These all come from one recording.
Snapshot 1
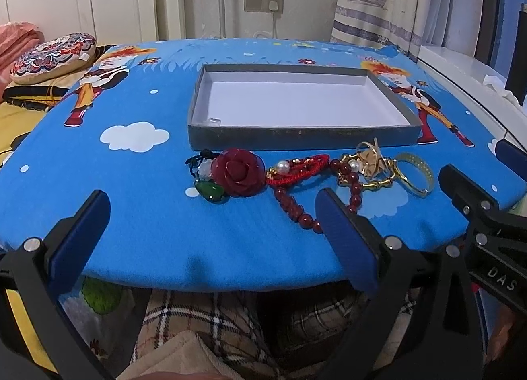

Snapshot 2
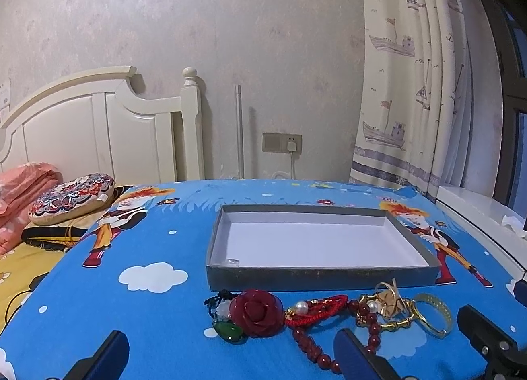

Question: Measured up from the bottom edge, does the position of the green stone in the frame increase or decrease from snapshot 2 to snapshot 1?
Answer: Increase

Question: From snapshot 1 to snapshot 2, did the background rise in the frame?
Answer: No

